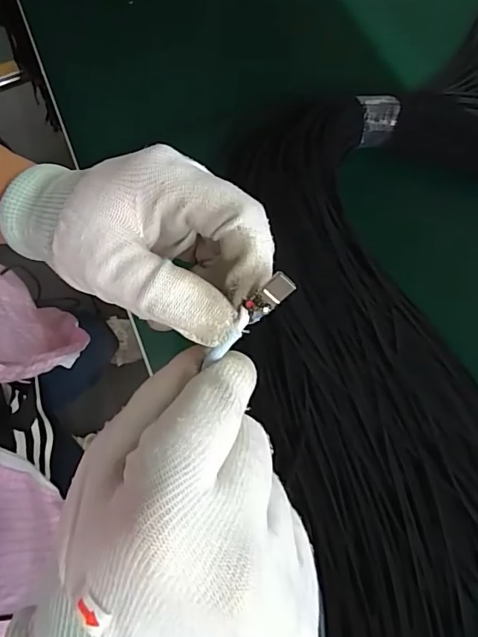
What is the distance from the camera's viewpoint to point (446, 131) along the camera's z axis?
1.910 ft

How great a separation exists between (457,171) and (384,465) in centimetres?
35.6

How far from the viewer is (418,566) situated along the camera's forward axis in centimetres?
47.8

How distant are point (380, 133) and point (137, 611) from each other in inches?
22.20

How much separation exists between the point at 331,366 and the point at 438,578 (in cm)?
18.7

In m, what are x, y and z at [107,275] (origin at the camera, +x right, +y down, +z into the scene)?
(-0.049, -0.018, 0.164)

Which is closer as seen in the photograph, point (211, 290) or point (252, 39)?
point (211, 290)

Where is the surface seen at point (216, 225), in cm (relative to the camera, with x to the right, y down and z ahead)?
(-0.9, -3.6, 16.3)

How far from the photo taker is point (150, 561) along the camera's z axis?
0.126m

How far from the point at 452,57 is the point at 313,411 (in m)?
0.561

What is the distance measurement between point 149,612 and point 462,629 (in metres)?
0.439

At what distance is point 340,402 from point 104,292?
1.203ft

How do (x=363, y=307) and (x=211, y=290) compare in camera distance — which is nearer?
(x=211, y=290)

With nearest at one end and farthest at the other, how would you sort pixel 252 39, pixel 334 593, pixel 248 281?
pixel 248 281 → pixel 334 593 → pixel 252 39

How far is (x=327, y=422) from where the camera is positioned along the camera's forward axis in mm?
483

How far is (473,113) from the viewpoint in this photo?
600mm

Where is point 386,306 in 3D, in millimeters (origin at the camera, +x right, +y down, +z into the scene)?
(148, -25, 519)

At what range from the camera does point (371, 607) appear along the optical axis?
461 mm

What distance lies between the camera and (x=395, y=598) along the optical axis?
0.468 m

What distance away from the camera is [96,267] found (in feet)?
0.542

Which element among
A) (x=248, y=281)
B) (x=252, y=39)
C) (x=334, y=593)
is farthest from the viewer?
(x=252, y=39)

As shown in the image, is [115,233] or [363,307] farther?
[363,307]

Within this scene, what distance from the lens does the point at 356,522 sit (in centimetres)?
47.1
